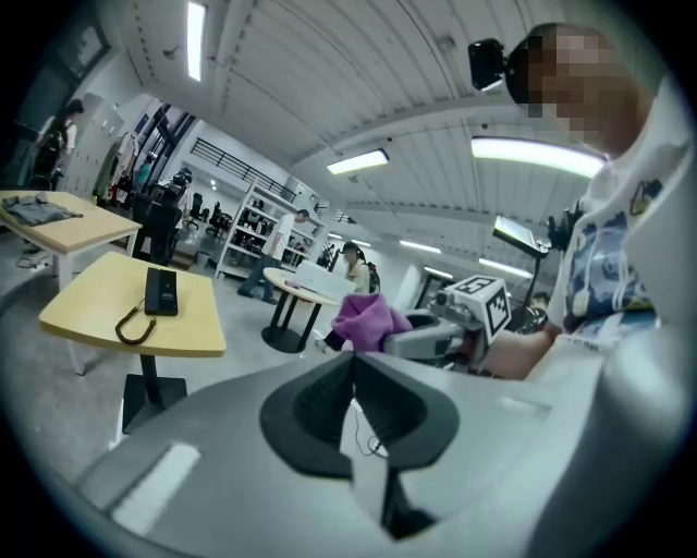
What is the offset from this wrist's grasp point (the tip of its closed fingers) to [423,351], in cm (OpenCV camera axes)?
(7.3, 3.3, 5.5)

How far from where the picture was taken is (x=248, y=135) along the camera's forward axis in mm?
2362

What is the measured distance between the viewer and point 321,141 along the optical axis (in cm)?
203.3

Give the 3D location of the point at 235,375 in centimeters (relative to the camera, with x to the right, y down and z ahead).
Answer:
(-88.0, 78.1, 99.6)

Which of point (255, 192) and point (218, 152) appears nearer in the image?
point (255, 192)

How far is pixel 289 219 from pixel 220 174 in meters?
6.771

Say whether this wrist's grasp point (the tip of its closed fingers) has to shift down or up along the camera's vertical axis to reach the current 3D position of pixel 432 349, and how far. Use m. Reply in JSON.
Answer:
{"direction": "down", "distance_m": 0.032}

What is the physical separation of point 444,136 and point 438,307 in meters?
2.035

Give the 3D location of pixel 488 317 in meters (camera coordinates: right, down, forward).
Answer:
(0.168, 0.053, 0.162)

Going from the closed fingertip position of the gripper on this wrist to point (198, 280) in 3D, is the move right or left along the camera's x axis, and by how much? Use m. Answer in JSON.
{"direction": "left", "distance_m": 0.803}

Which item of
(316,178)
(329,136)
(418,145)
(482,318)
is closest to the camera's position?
(482,318)

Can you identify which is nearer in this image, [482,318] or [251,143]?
[482,318]

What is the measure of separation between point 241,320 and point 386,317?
6.924 ft

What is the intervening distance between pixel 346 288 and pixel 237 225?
2608mm

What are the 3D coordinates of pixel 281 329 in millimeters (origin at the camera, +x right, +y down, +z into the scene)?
(-890, 721, 1978)

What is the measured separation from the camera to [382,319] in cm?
17.0

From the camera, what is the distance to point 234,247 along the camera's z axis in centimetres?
251.4

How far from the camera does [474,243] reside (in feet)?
10.180

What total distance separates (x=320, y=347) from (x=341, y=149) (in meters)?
2.941

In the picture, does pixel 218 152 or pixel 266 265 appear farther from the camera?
pixel 218 152

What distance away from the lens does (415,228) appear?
3.942m

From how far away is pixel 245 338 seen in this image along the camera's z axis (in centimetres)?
147.5

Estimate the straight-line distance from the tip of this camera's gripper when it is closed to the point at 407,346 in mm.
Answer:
80

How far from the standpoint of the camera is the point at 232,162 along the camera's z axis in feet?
18.691

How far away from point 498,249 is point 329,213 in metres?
4.061

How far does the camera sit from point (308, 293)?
149.8cm

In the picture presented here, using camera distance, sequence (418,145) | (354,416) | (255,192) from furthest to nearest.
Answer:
(255,192) → (418,145) → (354,416)
